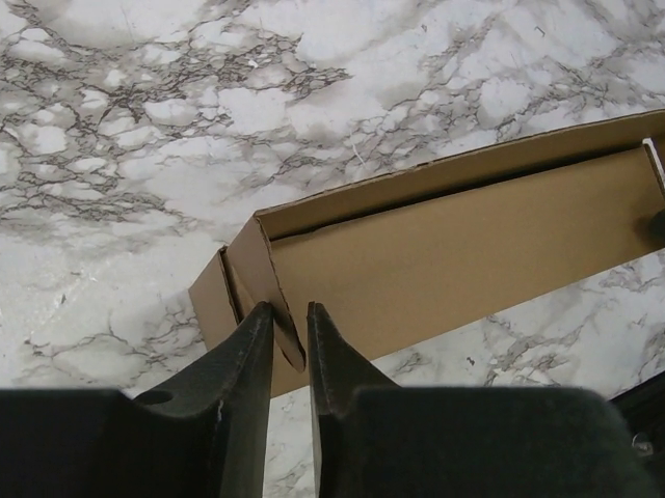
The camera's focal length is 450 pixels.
- Estimate the distance that separates the surface at (143,299) and the surface at (358,313). Roughly is fine. Don't use digits.
- Two hundred three millimetres.
- farther from camera: the surface at (323,335) or the surface at (534,47)?
- The surface at (534,47).
- distance camera the surface at (570,270)
Roughly is fine. Don't use digits.
- Two hundred thirty-two millimetres.
- In terms of depth, which comes first from the camera: the surface at (91,281) or the surface at (591,58)?
- The surface at (91,281).
- How far is the surface at (91,281) to the surface at (570,270)? Roughly is fine. Don't use digits.
- Three hundred six millimetres.
- The surface at (358,313) is how far from the camera? Roughly is fine. Don't use digits.
- One hundred ninety-one millimetres.
